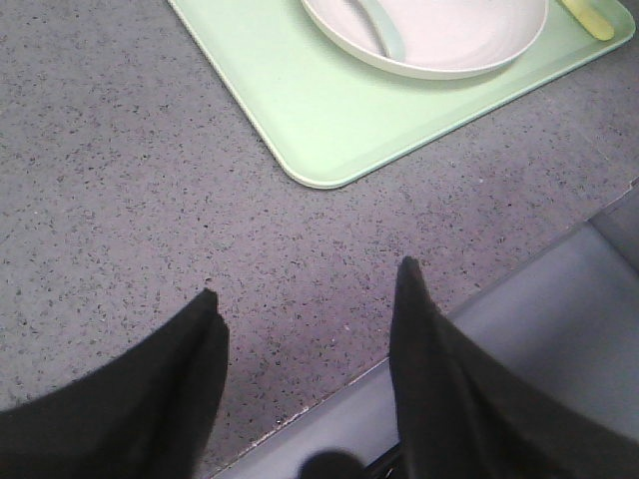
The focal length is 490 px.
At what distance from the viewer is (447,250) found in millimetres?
338

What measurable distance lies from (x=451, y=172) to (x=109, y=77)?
26.7cm

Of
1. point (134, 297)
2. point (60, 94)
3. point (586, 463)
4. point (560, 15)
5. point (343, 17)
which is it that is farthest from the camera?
point (560, 15)

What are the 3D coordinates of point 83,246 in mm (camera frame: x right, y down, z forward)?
(-149, 19, 309)

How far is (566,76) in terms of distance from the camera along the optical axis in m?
0.429

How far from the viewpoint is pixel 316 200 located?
13.53 inches

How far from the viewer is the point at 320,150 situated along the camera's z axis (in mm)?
360

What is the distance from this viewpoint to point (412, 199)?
0.354 m

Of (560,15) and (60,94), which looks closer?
(60,94)

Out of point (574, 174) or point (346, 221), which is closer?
point (346, 221)

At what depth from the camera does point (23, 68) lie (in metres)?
0.366

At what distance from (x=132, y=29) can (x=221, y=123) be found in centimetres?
11.6

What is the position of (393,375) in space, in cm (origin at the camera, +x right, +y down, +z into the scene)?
(1.9, 4.1, 12.6)

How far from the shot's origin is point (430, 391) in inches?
3.80

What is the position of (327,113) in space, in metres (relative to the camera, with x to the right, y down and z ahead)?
(0.006, -0.080, 0.377)

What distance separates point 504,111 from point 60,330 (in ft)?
1.171

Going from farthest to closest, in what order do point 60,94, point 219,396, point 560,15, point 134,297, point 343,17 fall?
point 560,15, point 343,17, point 60,94, point 134,297, point 219,396

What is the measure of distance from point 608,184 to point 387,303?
0.207 meters

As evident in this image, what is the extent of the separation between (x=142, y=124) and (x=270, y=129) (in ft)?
0.301

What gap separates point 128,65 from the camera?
379 millimetres

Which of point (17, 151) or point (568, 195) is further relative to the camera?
point (568, 195)

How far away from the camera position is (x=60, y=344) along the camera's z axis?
0.922 ft
